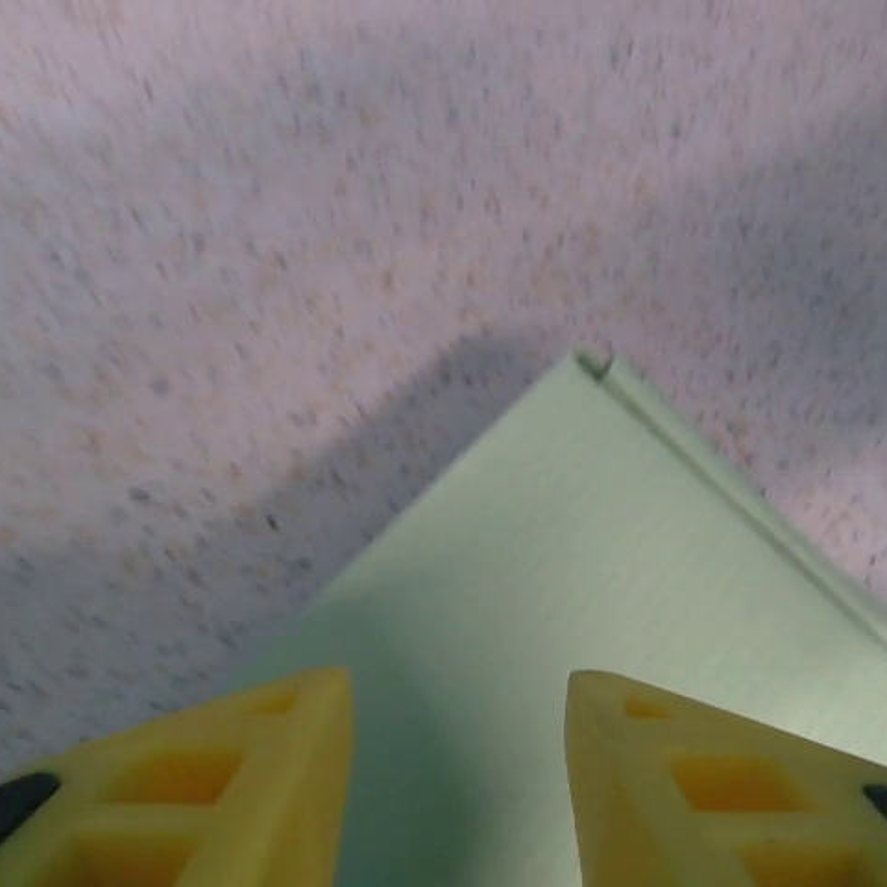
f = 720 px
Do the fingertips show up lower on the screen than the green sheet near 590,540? Yes
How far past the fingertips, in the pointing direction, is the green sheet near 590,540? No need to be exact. About 4 centimeters
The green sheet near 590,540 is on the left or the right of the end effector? Right
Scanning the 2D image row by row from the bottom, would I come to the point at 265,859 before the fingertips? Yes
